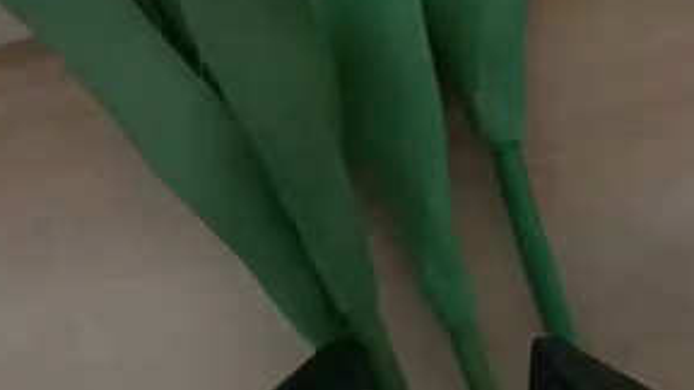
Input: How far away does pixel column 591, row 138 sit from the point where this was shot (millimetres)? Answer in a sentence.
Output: The depth is 119 millimetres.
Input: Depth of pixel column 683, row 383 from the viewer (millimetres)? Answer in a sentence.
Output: Its depth is about 118 millimetres.
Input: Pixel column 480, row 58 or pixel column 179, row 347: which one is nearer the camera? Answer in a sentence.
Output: The nearer one is pixel column 480, row 58.
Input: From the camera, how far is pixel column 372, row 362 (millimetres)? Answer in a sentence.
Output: Its depth is about 119 millimetres.
